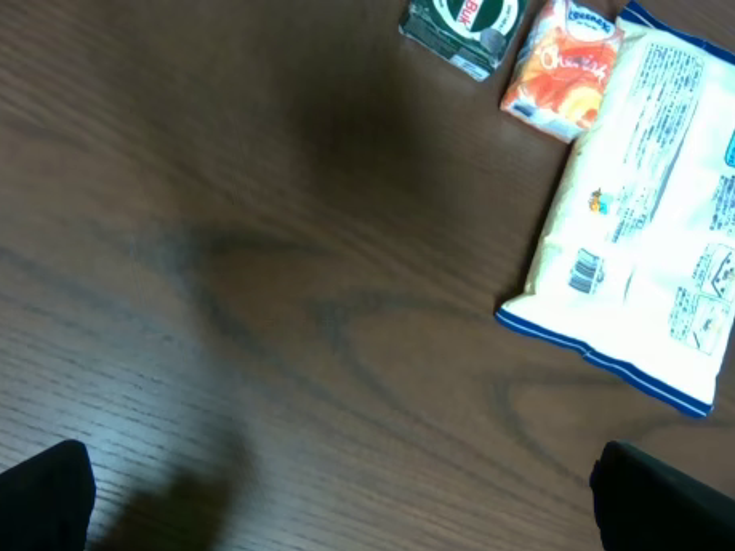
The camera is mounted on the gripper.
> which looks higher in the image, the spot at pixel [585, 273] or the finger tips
In the image, the spot at pixel [585, 273] appears higher than the finger tips.
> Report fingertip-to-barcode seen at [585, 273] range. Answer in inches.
Distance is 9.8 inches.
